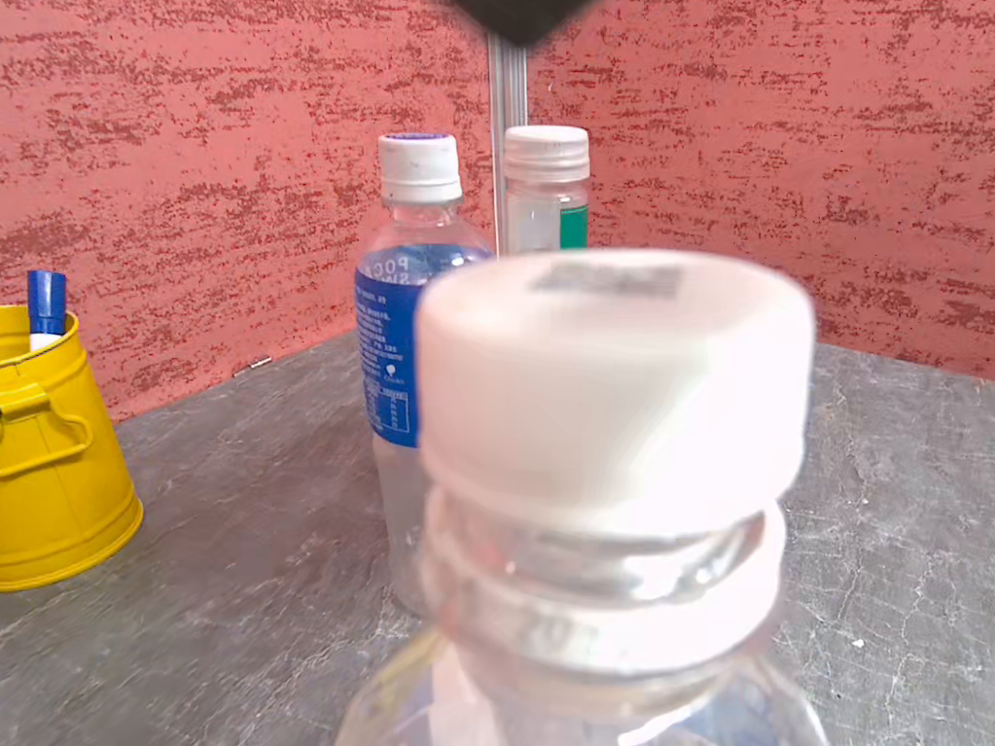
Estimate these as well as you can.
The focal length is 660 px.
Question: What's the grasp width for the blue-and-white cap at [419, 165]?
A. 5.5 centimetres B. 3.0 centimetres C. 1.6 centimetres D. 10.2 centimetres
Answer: B. 3.0 centimetres

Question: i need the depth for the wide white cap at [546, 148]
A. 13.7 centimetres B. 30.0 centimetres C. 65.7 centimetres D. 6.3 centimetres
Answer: B. 30.0 centimetres

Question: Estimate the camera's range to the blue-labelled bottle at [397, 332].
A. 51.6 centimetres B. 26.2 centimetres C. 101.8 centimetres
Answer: B. 26.2 centimetres

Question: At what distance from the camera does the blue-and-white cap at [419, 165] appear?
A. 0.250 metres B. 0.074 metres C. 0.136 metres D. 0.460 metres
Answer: A. 0.250 metres

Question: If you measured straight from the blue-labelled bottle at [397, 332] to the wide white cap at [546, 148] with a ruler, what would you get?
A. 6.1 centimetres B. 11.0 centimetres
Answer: B. 11.0 centimetres

